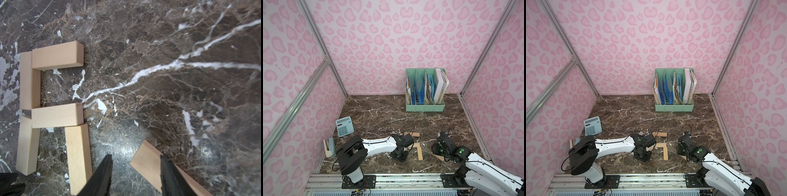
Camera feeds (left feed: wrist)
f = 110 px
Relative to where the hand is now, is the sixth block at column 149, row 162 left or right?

right

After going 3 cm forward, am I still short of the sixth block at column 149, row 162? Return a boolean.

false

